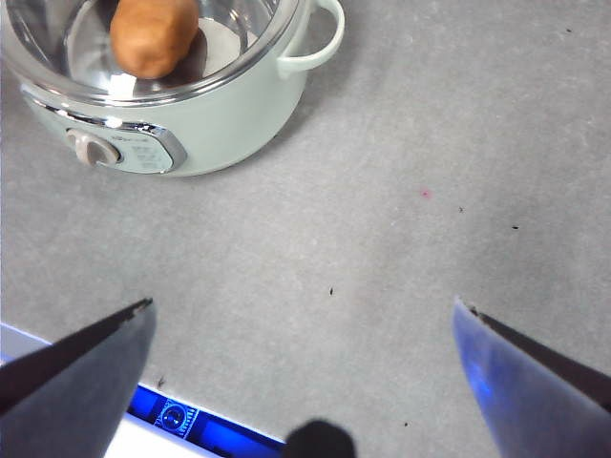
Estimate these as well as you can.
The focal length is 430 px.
Quick one: the pot located at (220, 114) nearer the lens than the blue-lit strip located at (180, 420)? Write 1 for yes and 0 for no. -> 0
Quick one: the spot at (508, 294) nearer the lens than the orange-brown potato located at (153, 35)? Write 1 for yes and 0 for no. -> 0
Quick one: the spot at (412, 258) nearer the lens than the spot at (416, 55)? Write 1 for yes and 0 for no. -> 1
Quick one: the spot at (580, 194) nearer the lens than the spot at (231, 67)? Write 1 for yes and 0 for no. -> 0
Quick one: the spot at (572, 256) nearer the lens than the spot at (483, 379)? Write 1 for yes and 0 for no. -> 0
